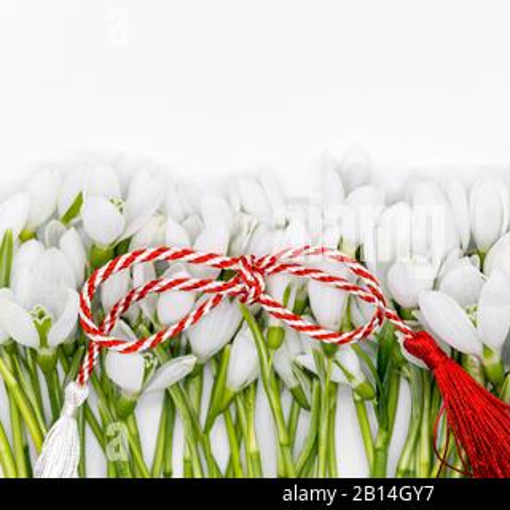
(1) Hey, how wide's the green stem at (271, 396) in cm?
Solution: approximately 0.3 centimeters
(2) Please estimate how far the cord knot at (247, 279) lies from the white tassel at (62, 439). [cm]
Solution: approximately 4.9 centimeters
